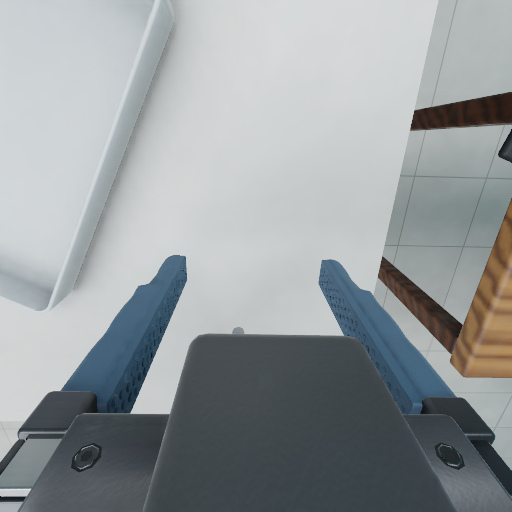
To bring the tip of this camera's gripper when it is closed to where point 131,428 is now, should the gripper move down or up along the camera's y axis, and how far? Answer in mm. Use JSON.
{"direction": "down", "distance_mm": 26}

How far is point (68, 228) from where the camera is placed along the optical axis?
0.204 m

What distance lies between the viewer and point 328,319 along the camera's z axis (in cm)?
24.4

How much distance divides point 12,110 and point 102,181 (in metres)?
0.073

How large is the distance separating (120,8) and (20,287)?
20.0 cm

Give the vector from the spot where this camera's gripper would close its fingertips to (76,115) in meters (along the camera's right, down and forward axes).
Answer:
(-0.113, -0.098, 0.007)

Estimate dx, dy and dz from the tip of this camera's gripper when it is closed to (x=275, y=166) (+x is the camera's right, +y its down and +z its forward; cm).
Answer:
(1.5, -7.1, 2.5)

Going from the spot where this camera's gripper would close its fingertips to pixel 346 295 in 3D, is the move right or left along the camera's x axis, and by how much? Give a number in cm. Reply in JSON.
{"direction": "right", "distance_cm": 4.3}

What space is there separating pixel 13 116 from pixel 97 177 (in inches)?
2.87

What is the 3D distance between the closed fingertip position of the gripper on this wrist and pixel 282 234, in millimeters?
55

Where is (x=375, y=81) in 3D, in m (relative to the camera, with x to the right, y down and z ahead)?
(0.076, -0.111, 0.175)

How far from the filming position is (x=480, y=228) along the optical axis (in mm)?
1217

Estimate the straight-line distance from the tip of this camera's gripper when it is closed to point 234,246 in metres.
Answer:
0.052

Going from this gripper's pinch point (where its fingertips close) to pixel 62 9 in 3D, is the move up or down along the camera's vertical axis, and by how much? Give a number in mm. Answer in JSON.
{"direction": "up", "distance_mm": 147}

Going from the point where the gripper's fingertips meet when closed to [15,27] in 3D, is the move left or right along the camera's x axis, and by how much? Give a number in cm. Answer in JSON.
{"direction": "left", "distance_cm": 13.7}

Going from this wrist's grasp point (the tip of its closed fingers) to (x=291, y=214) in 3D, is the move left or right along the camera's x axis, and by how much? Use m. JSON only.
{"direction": "right", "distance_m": 0.028}

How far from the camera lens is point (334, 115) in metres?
0.182

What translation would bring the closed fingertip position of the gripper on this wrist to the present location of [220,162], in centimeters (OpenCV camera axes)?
(-2.3, -7.3, 2.3)

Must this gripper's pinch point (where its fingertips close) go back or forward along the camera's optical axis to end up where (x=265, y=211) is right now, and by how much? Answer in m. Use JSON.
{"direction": "forward", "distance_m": 0.037}

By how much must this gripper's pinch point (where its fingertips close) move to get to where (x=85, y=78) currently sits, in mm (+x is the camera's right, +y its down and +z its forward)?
(-103, -117, 0)
